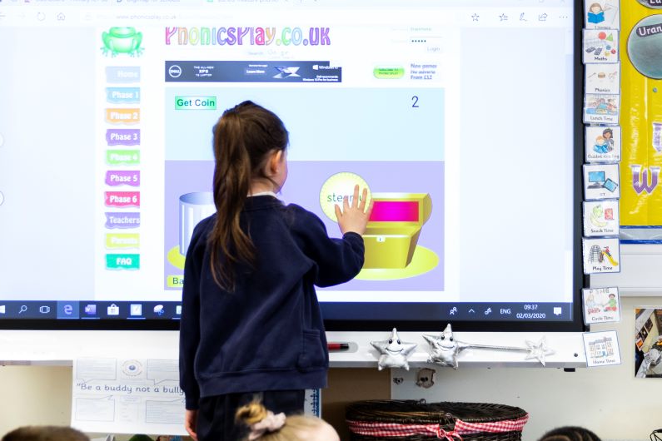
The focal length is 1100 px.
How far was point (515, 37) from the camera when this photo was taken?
285 centimetres

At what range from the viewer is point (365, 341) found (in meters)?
2.81

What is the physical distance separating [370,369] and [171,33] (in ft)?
3.46

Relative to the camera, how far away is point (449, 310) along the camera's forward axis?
284 centimetres

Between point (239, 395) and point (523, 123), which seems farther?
point (523, 123)

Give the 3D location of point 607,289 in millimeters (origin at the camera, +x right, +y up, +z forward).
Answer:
(709, -179, 2863)

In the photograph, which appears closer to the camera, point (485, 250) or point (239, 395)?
point (239, 395)

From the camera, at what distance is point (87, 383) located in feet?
8.96

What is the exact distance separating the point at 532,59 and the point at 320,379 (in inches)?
42.9

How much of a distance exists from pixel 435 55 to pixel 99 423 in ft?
4.16

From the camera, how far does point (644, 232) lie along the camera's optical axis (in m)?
3.09

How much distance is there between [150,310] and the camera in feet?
9.16

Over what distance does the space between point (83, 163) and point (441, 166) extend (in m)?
0.92

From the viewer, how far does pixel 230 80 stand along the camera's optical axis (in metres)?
2.81

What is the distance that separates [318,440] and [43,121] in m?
1.29

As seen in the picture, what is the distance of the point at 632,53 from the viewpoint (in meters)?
3.07

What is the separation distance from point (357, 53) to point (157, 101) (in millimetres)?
530

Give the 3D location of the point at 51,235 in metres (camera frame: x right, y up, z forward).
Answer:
(-0.72, -0.04, 2.78)

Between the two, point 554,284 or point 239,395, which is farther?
point 554,284

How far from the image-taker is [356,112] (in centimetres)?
284

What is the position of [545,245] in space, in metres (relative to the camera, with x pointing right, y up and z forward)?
(0.55, -0.06, 2.85)
